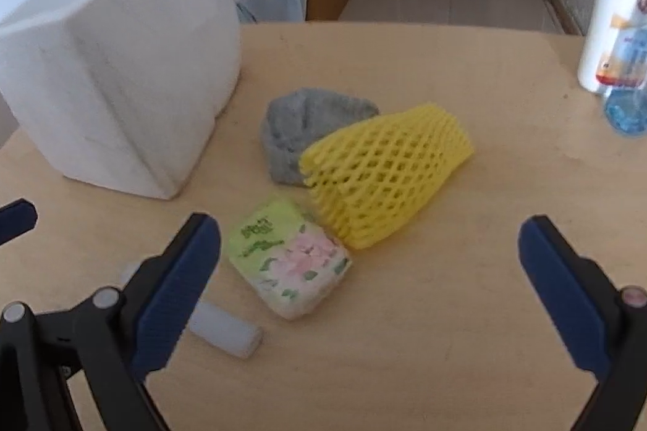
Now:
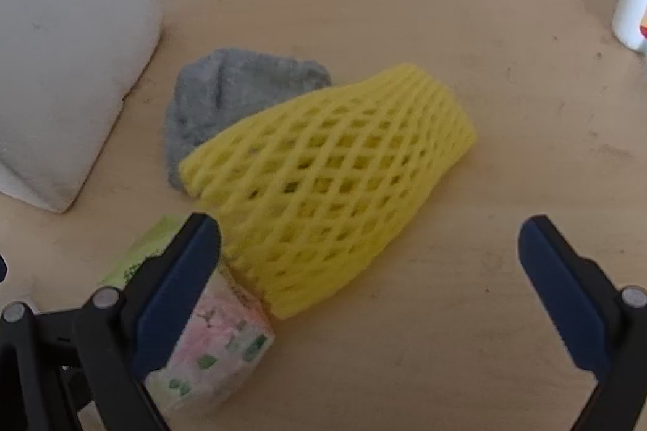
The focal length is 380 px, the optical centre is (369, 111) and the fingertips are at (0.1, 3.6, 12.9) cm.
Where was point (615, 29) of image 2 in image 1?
[578, 77]
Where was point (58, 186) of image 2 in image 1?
[172, 178]
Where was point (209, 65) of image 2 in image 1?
[297, 98]
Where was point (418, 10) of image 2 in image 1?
[435, 64]
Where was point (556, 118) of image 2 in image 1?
[531, 138]
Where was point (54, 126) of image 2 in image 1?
[174, 135]
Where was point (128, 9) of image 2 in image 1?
[222, 52]
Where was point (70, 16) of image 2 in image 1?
[187, 53]
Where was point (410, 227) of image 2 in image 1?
[431, 201]
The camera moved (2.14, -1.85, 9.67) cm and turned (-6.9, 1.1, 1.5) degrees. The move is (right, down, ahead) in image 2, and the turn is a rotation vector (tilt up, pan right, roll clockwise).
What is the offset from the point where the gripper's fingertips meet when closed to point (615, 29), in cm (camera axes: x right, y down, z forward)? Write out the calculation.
In image 1: (578, 77)
Lens distortion: too large to triangulate
Estimated depth ≈ 21.3 cm
Right of the camera ≈ 16.6 cm
Down from the camera ≈ -5.5 cm
From the fingertips = (right, down, depth) − fingertips = (16.6, -5.5, 21.3) − (0.1, 3.6, 12.9) = (16.5, -9.1, 8.4) cm
Between the fingers? no
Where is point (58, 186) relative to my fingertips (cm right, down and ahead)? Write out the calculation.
In image 1: (172, 178)
Lens distortion: too large to triangulate
Estimated depth ≈ 15.2 cm
Right of the camera ≈ -17.0 cm
Down from the camera ≈ 4.1 cm
From the fingertips = (right, down, depth) − fingertips = (-17.0, 4.1, 15.2) − (0.1, 3.6, 12.9) = (-17.1, 0.5, 2.3) cm
Between the fingers? no
